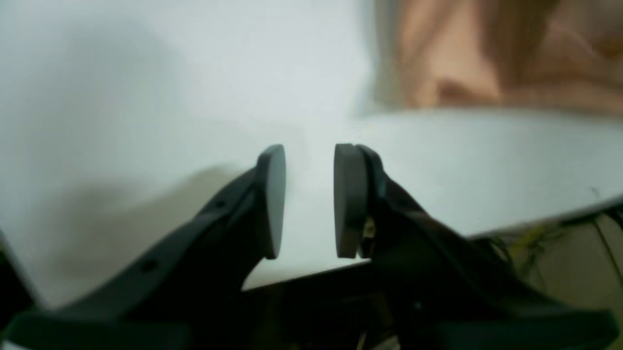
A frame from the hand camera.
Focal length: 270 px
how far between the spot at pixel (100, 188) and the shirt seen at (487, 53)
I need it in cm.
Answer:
about 28.9 centimeters
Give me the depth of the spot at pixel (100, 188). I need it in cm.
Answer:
about 21.9 centimeters
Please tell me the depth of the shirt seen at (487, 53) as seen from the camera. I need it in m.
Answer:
about 0.132 meters
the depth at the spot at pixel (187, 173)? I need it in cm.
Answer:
about 19.1 centimeters
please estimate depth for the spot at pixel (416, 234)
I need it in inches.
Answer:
about 2.8 inches
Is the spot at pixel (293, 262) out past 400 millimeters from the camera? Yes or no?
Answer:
no
